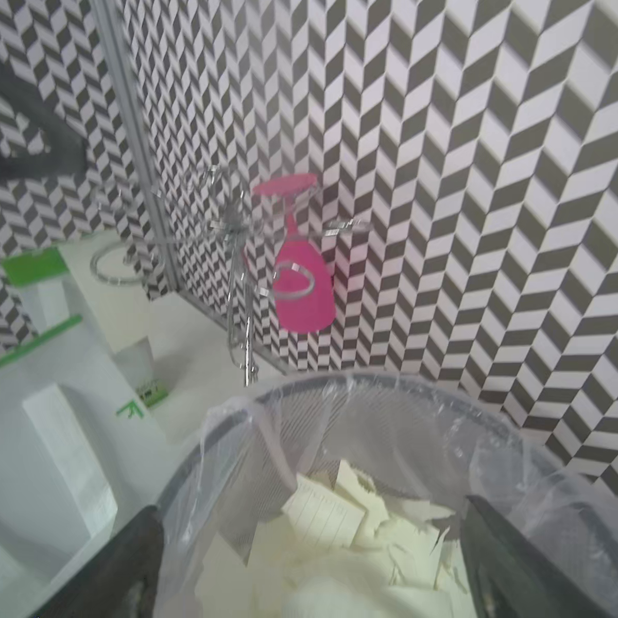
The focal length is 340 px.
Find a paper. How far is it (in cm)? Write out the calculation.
Position in the image: (324, 516)
Edges: (287, 502), (354, 535)
Span in pixels = √((354 − 287)² + (535 − 502)²) = 75 px
Actual span ≈ 5.5 cm
Depth = focal length × actual span / span in pixels = 340 × 5.5 / 75 = 24.9 cm
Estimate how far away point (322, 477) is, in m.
0.276
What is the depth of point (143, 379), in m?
0.555
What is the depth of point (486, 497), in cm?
19.9
